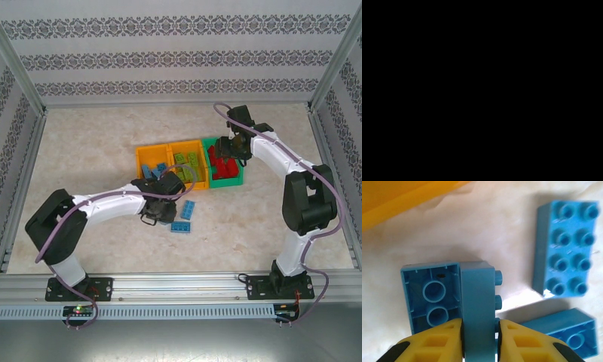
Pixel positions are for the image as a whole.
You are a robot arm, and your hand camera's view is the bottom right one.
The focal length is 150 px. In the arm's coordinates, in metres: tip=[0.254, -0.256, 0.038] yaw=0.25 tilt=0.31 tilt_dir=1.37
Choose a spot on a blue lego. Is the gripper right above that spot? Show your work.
Blue lego: pixel (478, 301)
Spot straight below the gripper: (481, 327)
Error right in the picture ~ -0.003 m
Error up in the picture ~ 0.020 m
Picture right, in the arm's axes = (cos(yaw), sin(yaw)) = (cos(0.25), sin(0.25)) = (0.969, 0.247)
Picture up, in the arm's axes = (-sin(yaw), cos(yaw)) = (-0.247, 0.969)
Move = error right * picture right + error up * picture up = -0.003 * (0.969, 0.247) + 0.020 * (-0.247, 0.969) = (-0.008, 0.019) m
Goal = tip + move = (0.254, -0.256) + (-0.008, 0.019) = (0.246, -0.237) m
Distance to move = sqrt((-0.008)**2 + 0.019**2) = 0.021 m
Lined up (within 0.02 m)? 0.021 >= 0.02, so no
